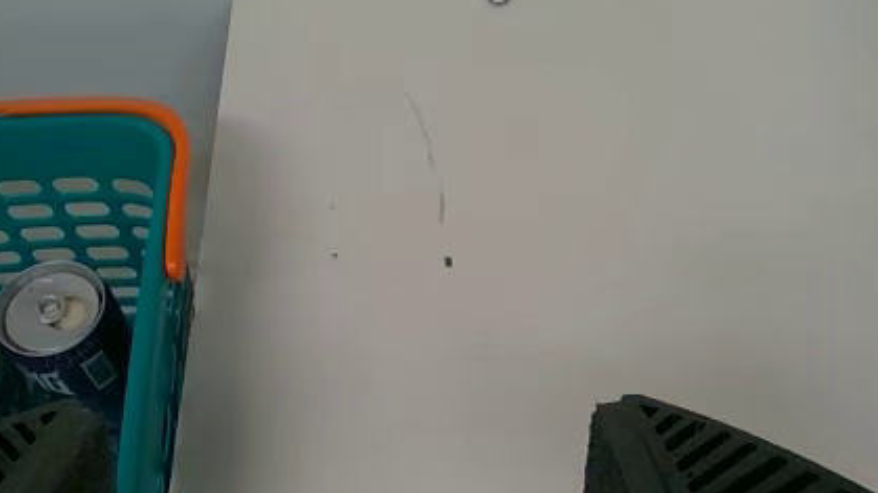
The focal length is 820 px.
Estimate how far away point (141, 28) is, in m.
0.554
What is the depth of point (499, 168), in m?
0.448
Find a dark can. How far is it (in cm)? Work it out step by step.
Pixel: (61, 324)
Edge pixels: (29, 381), (121, 312)
Size in the image = √((121 − 29)² + (381 − 312)²) = 115 px
True size ≈ 5.4 cm
Distance from the camera = focal length × true size ÷ size in the image = 820 × 5.4 ÷ 115 = 38.5 cm
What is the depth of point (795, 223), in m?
0.427
